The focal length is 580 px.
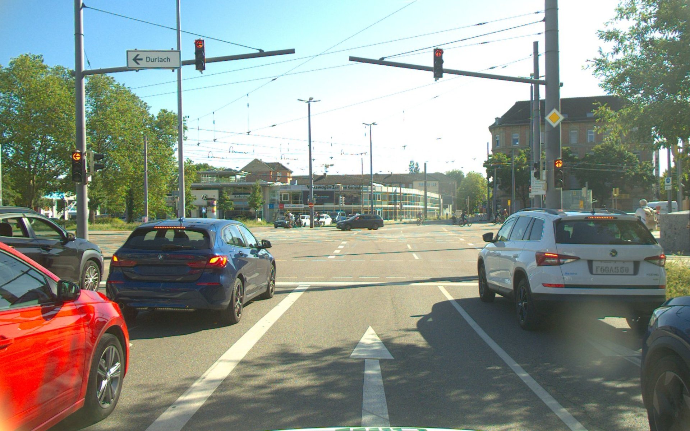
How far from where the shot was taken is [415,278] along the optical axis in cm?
1456

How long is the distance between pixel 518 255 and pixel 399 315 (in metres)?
2.05

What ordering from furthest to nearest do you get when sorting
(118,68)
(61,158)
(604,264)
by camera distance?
1. (61,158)
2. (118,68)
3. (604,264)

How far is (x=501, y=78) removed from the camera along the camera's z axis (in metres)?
17.4

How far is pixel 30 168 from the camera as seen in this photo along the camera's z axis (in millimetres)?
68642

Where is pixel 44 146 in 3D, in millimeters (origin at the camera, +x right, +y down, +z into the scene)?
(-36314, -7432, 68867)

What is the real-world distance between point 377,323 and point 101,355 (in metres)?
4.88

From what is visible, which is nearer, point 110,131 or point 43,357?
point 43,357

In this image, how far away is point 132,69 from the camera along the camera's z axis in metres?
16.4

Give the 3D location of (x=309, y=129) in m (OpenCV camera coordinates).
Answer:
(-4.61, -8.85, 65.24)

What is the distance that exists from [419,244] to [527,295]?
23025 mm

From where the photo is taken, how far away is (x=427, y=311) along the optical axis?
31.2ft

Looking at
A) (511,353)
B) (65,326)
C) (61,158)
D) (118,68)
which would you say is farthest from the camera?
(61,158)

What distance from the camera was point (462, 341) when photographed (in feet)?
24.0

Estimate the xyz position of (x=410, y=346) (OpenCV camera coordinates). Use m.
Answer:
(0.73, 1.56, 7.04)

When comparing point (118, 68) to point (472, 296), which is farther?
point (118, 68)

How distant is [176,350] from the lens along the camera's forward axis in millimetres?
6743

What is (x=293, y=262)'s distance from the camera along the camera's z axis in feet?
64.5

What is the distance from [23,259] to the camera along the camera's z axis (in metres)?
3.54

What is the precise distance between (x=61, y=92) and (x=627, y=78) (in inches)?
2667

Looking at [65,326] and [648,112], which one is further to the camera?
[648,112]

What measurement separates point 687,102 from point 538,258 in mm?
3214

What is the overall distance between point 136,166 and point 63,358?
77907mm
